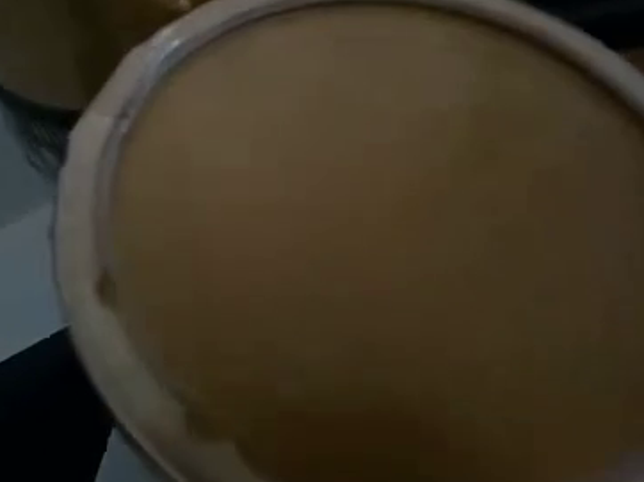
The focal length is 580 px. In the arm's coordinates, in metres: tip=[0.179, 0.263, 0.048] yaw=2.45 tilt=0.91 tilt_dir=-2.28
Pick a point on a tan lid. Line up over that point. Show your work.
Tan lid: pixel (427, 249)
Going straight down, the gripper lands at: (306, 336)
Error right in the image ~ 0.009 m
Error up in the image ~ -0.007 m, after correcting for the viewing angle (in raw pixels, the point is above the landing spot)
Image right, in the arm's axes = (cos(yaw), sin(yaw)) = (cos(2.45), sin(2.45)) = (-0.770, 0.638)
Image up, in the arm's axes = (-sin(yaw), cos(yaw)) = (-0.638, -0.770)
Move = error right * image right + error up * image up = 0.009 * (-0.770, 0.638) + (-0.007) * (-0.638, -0.770) = (-0.002, 0.011) m
New position = tip + move = (0.179, 0.263) + (-0.002, 0.011) = (0.177, 0.274) m
Distance to move = sqrt((-0.002)**2 + 0.011**2) = 0.011 m
Lined up already (within 0.02 m)? 0.011 < 0.02, so yes
